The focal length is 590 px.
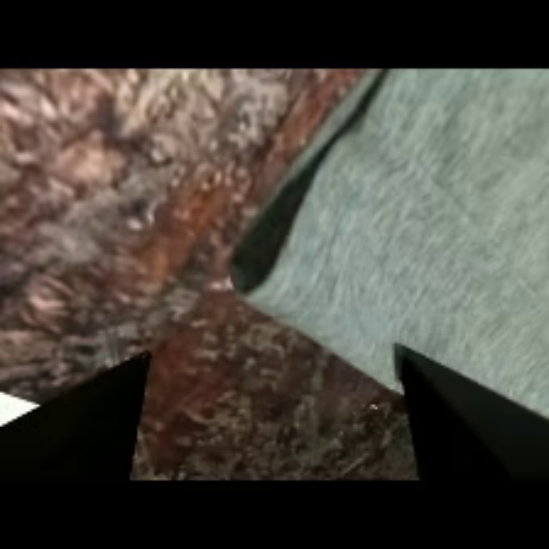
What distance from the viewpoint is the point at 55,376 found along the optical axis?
130mm

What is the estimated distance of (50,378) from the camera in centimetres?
13.0
